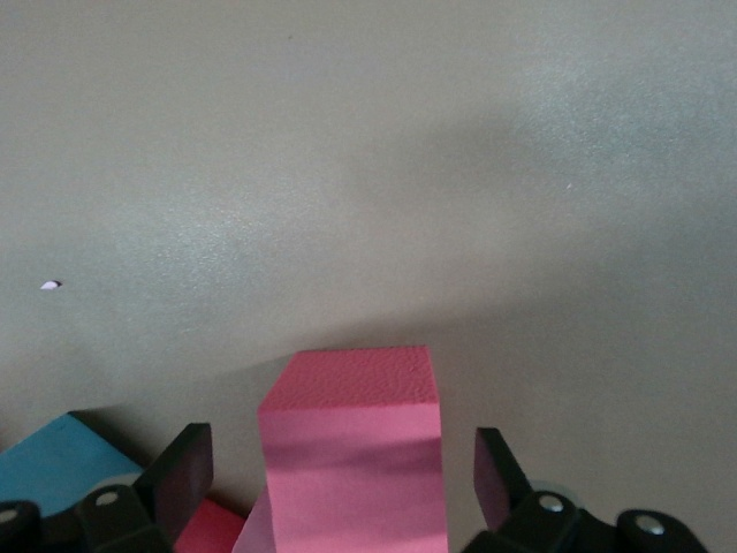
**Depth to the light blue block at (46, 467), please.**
approximately 7 inches

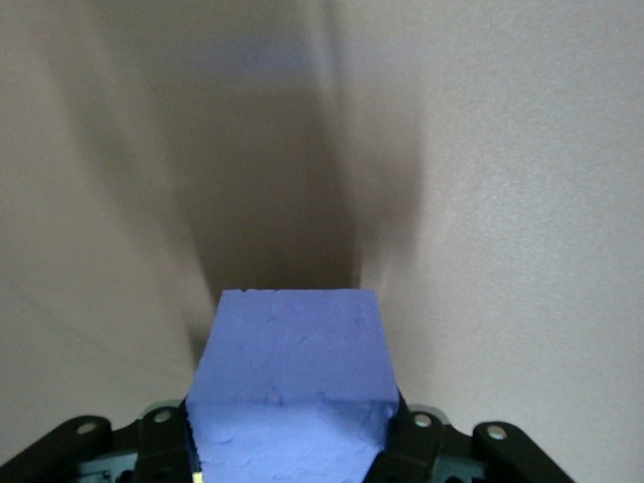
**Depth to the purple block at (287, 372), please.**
approximately 5 inches

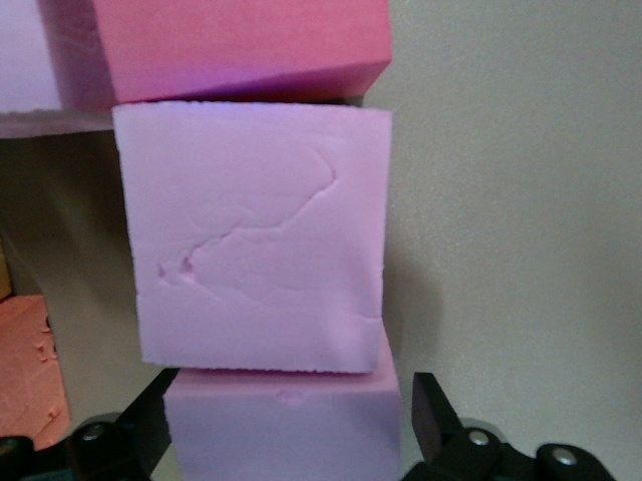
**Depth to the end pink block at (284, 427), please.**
approximately 4 inches

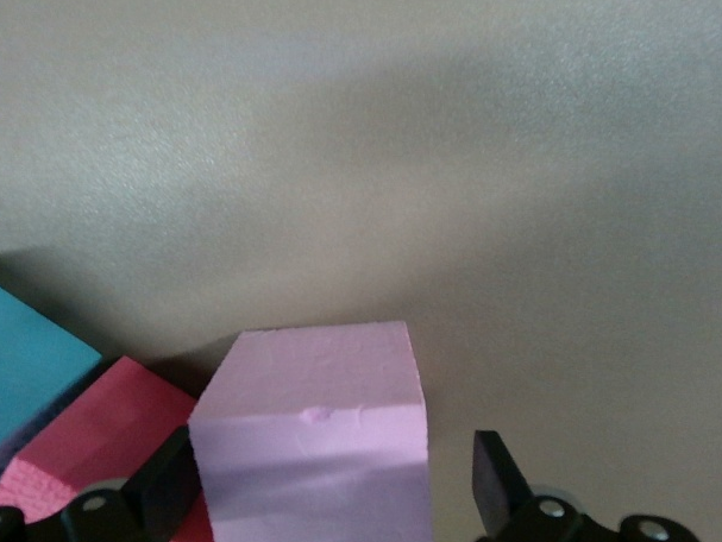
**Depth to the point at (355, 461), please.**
approximately 5 inches

